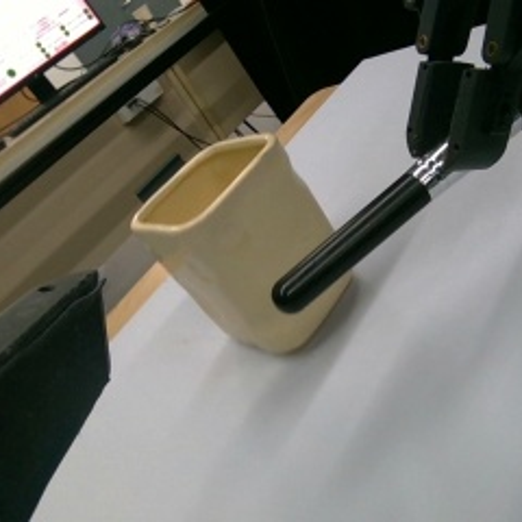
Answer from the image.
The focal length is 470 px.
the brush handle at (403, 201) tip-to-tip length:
7.9 cm.
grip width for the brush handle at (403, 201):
1.5 cm.
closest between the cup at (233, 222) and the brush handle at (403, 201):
The brush handle.
